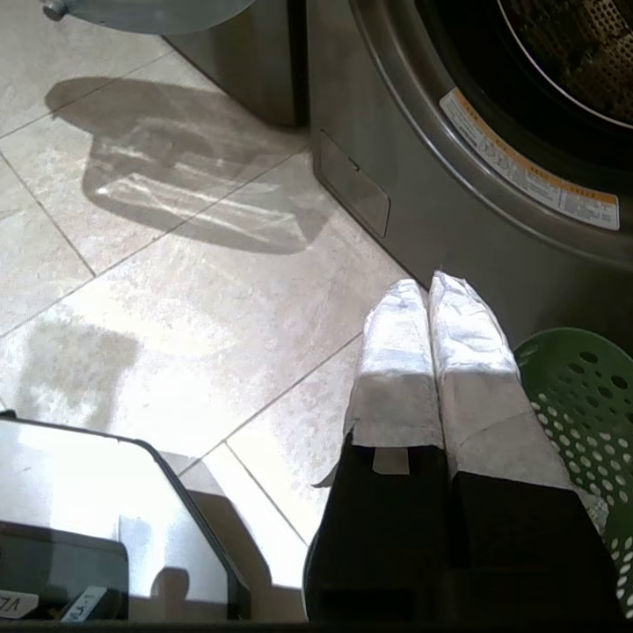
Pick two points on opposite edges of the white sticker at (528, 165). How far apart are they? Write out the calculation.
Physical size ≈ 24.2 cm
Endpoints: (441, 106), (618, 227)
Apparent size = √((618 − 441)² + (227 − 106)²) = 214 px
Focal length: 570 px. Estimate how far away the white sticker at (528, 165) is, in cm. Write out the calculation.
Depth = focal length × physical size ÷ apparent size = 570 × 24.2 ÷ 214 = 64.5 cm
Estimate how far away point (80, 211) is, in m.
0.945
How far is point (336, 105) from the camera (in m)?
0.784
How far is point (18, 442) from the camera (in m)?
0.543
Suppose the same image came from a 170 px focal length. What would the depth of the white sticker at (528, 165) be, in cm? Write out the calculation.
Depth = focal length × physical size ÷ apparent size = 170 × 24.2 ÷ 214 = 19.2 cm
